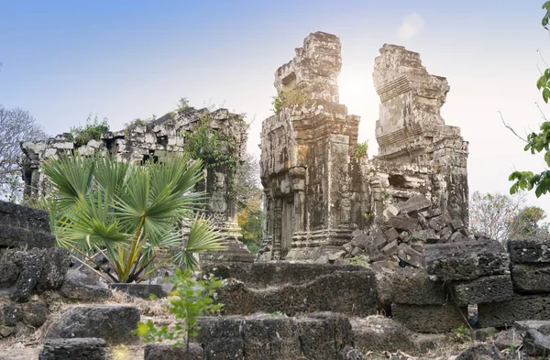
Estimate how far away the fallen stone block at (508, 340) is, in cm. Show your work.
Endpoints: (494, 340), (522, 340)
Real span ~ 26.1 cm
Span in pixels = 522 - 494 = 28 px
Focal length ~ 550 px
Depth = focal length * real span / span in pixels = 550 * 26.1 / 28 = 512.7 cm
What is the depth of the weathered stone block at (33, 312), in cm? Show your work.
Endpoints: (21, 313), (48, 313)
Real span ~ 25.8 cm
Span in pixels = 48 - 21 = 27 px
Depth = focal length * real span / span in pixels = 550 * 25.8 / 27 = 525.6 cm
